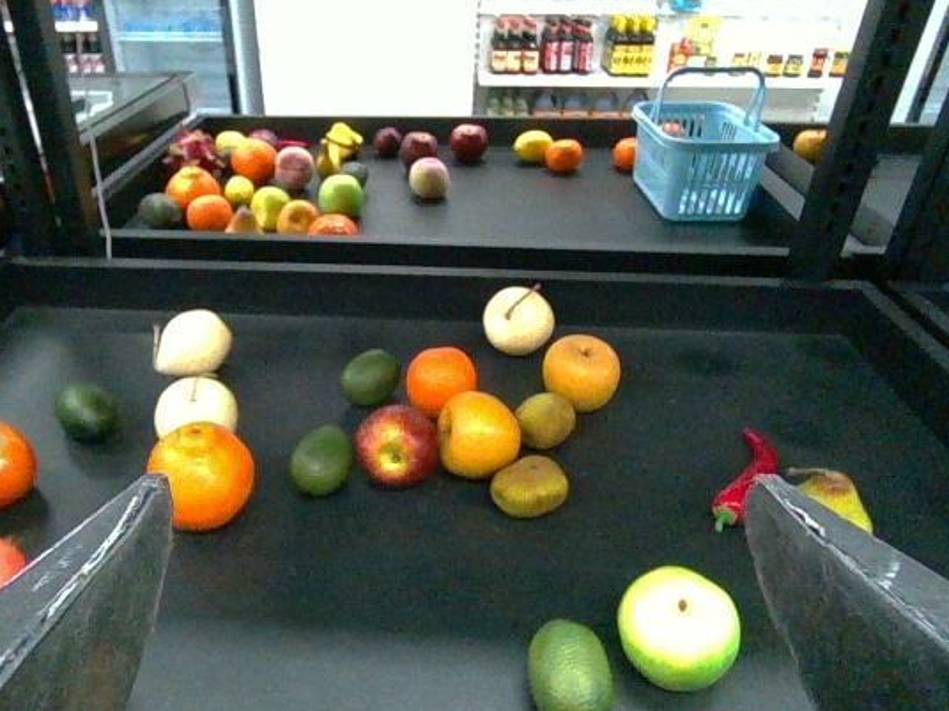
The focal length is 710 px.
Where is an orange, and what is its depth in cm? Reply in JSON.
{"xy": [204, 458], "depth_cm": 62.4}
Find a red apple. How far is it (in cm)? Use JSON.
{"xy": [397, 439], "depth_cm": 69.1}
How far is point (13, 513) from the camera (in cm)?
67.0
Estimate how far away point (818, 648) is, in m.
0.085
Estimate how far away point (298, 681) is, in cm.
52.7
